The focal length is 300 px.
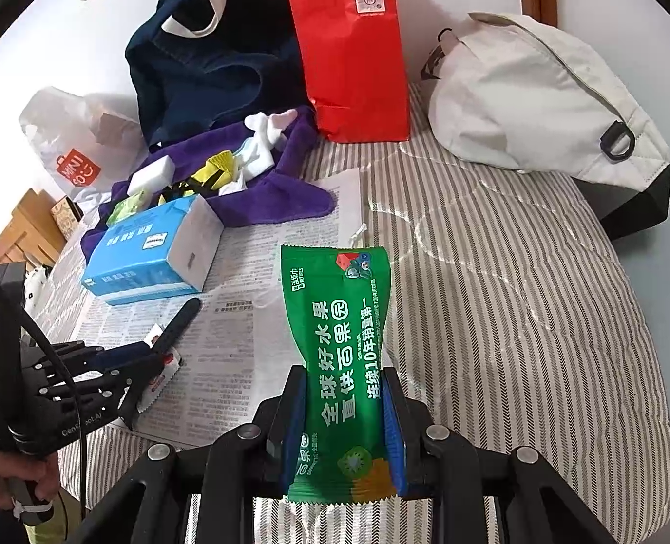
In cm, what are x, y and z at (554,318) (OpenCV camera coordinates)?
(15.7, 3.0, 17.1)

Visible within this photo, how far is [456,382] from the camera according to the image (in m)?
0.16

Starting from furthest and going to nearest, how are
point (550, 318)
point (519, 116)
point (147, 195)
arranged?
point (147, 195) > point (519, 116) > point (550, 318)

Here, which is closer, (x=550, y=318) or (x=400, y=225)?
(x=550, y=318)

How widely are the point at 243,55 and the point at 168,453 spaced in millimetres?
491

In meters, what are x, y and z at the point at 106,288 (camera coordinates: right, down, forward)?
(-0.245, 0.011, 0.254)

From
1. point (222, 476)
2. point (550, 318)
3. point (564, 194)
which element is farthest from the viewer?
point (564, 194)

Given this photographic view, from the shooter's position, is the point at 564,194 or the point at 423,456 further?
the point at 564,194

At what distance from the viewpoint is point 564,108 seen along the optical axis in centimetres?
16.4

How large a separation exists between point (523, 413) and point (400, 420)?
0.390 ft

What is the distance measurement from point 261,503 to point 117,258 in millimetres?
249

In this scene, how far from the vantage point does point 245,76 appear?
0.42m

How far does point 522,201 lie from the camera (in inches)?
9.81

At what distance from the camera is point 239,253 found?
10.94 inches

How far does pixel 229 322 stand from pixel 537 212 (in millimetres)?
294

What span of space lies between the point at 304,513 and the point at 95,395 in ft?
0.50

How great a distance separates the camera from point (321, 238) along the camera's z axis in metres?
0.26

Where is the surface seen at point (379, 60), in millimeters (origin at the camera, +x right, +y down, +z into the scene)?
(44, -227, 259)

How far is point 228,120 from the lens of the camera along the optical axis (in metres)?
0.41

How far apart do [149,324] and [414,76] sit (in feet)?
1.87

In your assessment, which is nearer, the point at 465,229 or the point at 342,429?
the point at 342,429

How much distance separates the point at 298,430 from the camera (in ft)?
0.29

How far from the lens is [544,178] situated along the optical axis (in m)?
0.26
